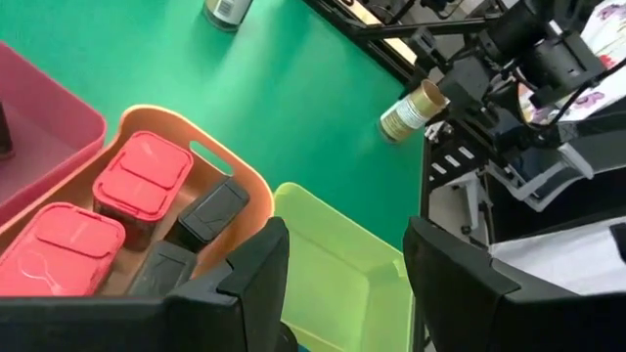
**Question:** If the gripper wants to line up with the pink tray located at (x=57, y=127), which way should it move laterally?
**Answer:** Left

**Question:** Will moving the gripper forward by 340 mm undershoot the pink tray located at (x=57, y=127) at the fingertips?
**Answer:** No

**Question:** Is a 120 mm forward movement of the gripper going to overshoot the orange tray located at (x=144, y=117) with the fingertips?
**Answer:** No

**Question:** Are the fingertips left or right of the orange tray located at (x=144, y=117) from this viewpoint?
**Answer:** Right

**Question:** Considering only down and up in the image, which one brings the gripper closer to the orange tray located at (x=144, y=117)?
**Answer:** Up

